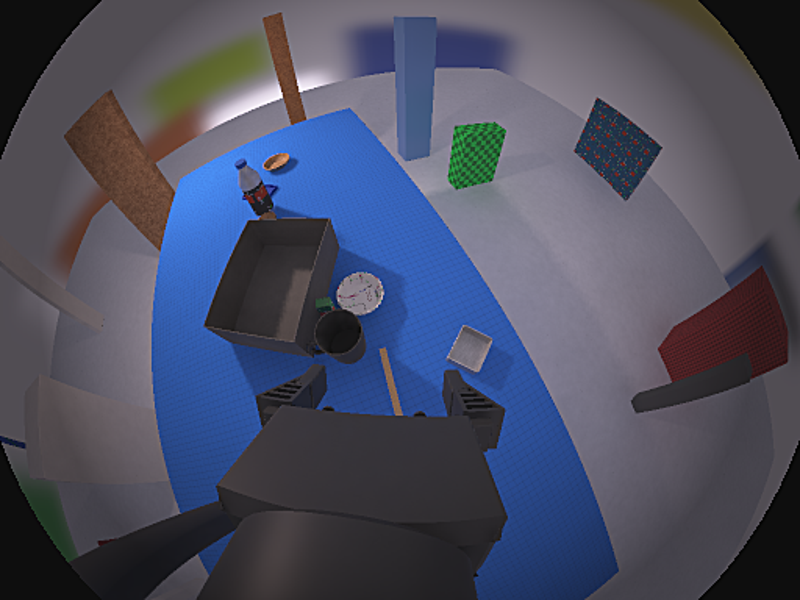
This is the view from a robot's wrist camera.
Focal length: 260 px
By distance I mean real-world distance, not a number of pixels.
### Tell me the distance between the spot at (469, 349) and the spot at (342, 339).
about 24 cm

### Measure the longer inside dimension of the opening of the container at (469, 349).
about 7 cm

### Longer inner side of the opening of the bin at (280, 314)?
about 26 cm

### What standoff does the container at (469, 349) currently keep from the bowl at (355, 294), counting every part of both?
about 16 cm

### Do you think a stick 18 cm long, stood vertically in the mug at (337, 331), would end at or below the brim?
nope

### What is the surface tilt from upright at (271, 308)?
about 90°

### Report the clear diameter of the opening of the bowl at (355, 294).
about 9 cm

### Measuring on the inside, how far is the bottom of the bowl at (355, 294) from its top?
about 2 cm

